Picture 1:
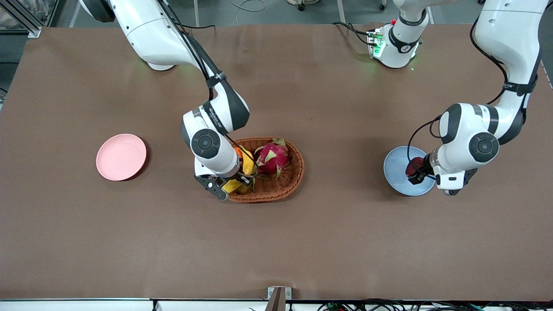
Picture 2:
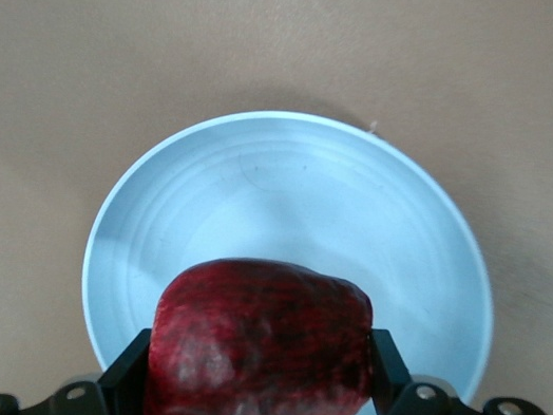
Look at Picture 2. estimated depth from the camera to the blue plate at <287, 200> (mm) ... 206
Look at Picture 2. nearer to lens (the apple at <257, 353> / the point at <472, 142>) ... apple at <257, 353>
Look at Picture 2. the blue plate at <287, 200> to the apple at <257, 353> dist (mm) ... 102
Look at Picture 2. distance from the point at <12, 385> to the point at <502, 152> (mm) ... 328
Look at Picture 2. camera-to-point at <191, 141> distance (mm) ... 193
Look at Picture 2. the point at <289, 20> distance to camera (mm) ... 191
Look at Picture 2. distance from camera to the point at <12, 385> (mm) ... 275
